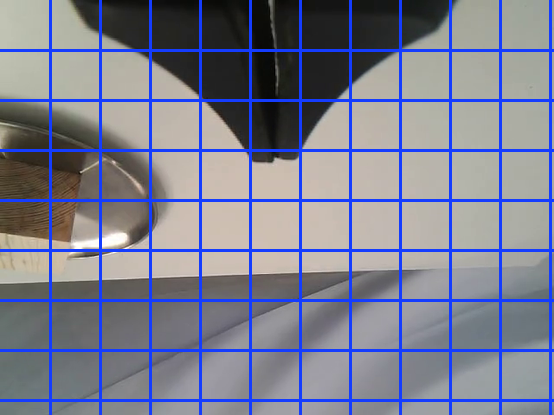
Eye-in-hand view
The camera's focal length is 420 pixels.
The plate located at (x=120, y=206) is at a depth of 18.9 in.
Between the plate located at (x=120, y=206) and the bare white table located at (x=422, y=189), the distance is 13.6 in.
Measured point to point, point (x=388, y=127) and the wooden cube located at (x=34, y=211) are 13.3 in apart.
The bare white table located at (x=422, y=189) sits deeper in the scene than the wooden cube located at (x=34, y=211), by 4.0 in.
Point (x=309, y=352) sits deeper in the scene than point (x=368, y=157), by 14.5 in.
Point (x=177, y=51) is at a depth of 2.5 in.
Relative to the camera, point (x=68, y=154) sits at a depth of 15.7 in.
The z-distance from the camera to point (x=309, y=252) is 24.2 in.
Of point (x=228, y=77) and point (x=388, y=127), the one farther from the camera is point (x=388, y=127).
